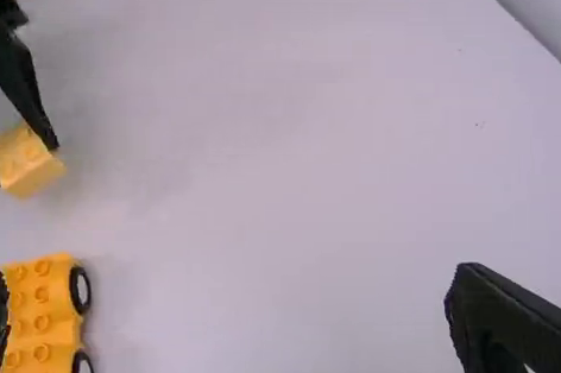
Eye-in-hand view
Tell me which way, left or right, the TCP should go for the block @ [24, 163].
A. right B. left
B. left
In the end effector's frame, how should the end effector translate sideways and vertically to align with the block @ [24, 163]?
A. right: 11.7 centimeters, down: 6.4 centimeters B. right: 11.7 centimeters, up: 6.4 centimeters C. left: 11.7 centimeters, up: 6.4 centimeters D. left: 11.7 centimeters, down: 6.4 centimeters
D. left: 11.7 centimeters, down: 6.4 centimeters
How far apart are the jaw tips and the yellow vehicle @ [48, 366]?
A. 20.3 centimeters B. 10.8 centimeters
A. 20.3 centimeters
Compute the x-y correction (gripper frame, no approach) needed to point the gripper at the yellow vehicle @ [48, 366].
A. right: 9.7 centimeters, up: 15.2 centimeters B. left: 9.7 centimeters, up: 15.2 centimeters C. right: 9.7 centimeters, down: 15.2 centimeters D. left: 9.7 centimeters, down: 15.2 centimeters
D. left: 9.7 centimeters, down: 15.2 centimeters
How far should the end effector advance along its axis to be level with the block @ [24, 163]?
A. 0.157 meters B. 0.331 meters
A. 0.157 meters
